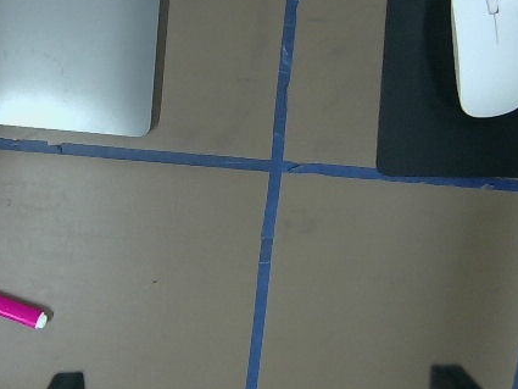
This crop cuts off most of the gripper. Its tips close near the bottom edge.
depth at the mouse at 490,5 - 41.4 cm.
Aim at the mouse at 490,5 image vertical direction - Up.
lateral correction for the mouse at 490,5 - Right by 19.2 cm.
